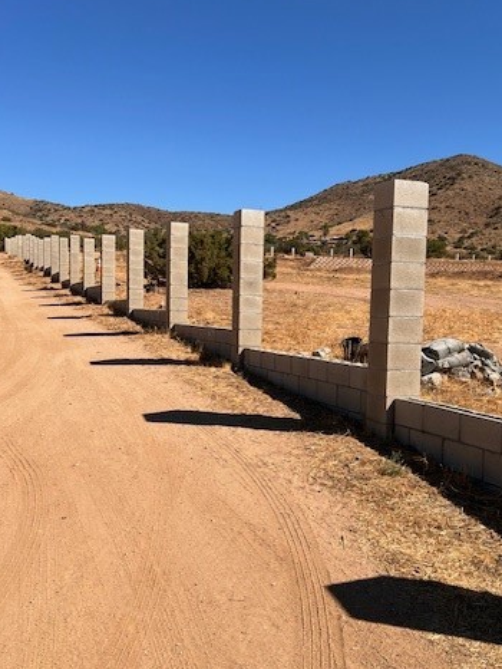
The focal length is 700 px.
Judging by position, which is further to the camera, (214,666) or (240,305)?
(240,305)

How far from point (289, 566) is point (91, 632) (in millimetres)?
1446

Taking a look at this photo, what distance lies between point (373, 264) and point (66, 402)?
185 inches

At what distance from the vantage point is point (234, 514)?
574cm

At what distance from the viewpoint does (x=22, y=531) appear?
5.28 m

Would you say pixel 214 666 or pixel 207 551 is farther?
pixel 207 551

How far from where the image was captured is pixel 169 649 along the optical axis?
3.72 m

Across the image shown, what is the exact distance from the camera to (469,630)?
3910mm

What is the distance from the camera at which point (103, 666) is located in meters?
3.57

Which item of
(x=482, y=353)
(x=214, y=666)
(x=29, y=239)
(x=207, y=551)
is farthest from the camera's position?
(x=29, y=239)

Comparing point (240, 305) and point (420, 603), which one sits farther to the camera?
point (240, 305)

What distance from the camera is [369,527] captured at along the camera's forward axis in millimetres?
5435

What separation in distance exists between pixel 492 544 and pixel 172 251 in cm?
1343

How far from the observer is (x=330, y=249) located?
213 ft

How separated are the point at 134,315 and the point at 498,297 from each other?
16172mm

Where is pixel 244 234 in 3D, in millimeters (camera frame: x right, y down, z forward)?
(-113, -1822, 12862)

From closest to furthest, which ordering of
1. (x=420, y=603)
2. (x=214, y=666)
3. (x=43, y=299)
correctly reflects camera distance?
(x=214, y=666), (x=420, y=603), (x=43, y=299)

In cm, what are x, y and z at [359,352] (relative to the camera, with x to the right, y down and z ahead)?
(185, 31, 1187)

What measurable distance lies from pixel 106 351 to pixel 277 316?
6.67 meters

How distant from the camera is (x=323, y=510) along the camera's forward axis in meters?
5.84

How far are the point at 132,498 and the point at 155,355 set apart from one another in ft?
28.2

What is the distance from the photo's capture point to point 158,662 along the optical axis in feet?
11.8

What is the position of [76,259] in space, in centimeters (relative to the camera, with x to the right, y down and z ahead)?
(-809, -350, 3302)
